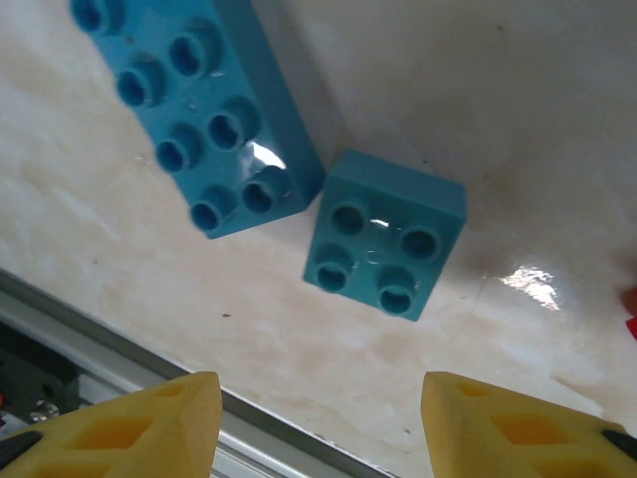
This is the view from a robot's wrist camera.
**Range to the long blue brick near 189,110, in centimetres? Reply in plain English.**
The distance from the camera to the long blue brick near 189,110 is 8.7 cm.

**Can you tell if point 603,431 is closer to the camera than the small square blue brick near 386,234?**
yes

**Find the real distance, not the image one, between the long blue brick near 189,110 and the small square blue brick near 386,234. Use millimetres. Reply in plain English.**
The distance from the long blue brick near 189,110 to the small square blue brick near 386,234 is 52 mm.

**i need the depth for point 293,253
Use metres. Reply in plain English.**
Relative to the camera, point 293,253 sits at a depth of 0.123 m.

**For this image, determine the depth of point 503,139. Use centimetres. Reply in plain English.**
Along the camera's viewing axis, point 503,139 is 9.0 cm out.

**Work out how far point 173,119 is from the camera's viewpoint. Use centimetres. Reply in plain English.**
The camera is separated from point 173,119 by 8.9 cm.

